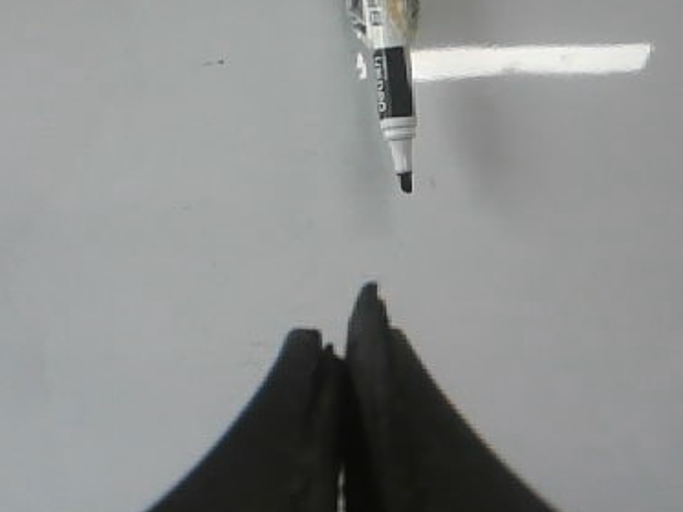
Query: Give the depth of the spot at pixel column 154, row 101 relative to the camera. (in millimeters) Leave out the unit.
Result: 371
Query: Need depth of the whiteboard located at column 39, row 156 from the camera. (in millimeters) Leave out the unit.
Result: 372
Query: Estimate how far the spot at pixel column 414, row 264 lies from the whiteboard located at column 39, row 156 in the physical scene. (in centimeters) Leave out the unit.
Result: 16.3
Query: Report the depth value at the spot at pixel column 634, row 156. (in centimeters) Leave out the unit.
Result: 38.3
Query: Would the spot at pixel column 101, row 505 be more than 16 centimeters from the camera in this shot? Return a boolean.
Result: true
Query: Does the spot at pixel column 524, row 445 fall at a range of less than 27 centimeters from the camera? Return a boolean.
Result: false
